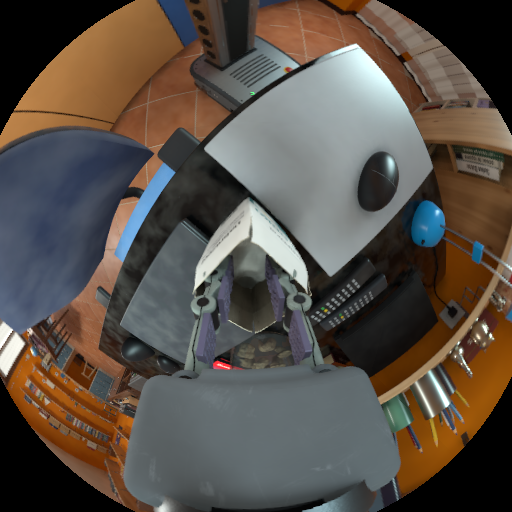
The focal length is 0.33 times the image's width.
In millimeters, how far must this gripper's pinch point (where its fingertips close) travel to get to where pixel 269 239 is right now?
36

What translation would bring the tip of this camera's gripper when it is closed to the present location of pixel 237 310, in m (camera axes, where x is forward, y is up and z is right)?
(0.018, -0.036, -0.013)

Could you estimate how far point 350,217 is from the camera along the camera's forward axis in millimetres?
219

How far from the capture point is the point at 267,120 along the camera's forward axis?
158mm

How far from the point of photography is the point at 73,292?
0.267 meters

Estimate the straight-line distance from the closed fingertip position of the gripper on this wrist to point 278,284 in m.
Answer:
0.035

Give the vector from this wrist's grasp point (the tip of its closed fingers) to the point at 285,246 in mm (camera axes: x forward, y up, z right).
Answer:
(1, 25, 30)

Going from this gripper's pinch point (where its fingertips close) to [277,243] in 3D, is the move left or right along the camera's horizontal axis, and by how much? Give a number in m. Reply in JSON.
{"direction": "right", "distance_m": 0.022}

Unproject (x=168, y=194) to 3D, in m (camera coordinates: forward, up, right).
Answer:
(0.224, 0.093, -0.133)

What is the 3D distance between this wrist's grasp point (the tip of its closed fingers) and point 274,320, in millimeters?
44

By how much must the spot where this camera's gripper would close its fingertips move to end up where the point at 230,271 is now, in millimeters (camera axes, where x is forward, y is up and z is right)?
(-10, 5, -15)

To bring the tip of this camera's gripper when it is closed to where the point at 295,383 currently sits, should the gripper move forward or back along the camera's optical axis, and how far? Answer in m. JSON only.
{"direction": "back", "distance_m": 0.099}

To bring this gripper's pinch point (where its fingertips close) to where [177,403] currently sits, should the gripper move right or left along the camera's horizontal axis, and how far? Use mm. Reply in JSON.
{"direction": "left", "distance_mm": 17}

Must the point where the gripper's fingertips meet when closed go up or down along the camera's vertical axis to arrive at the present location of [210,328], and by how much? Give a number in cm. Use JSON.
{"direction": "down", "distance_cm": 2.0}

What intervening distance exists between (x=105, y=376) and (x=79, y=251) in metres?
4.743

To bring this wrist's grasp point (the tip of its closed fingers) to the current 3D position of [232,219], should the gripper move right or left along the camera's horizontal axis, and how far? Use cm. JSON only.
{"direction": "left", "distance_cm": 2.0}

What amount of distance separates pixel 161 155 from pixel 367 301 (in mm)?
531

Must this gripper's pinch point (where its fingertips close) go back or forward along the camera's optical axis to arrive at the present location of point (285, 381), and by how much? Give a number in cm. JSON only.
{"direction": "back", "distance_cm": 9.7}

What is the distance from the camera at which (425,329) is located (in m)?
0.293

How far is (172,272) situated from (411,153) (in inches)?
18.14
